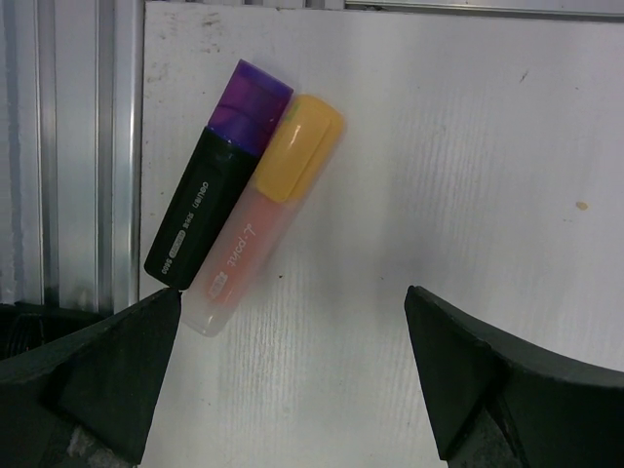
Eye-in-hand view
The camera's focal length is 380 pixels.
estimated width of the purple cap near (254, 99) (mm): 25
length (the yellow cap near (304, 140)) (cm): 4.5
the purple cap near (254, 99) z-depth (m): 0.156
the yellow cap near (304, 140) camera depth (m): 0.155
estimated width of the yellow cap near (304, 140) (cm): 2.3
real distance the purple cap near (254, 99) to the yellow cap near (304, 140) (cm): 2.7
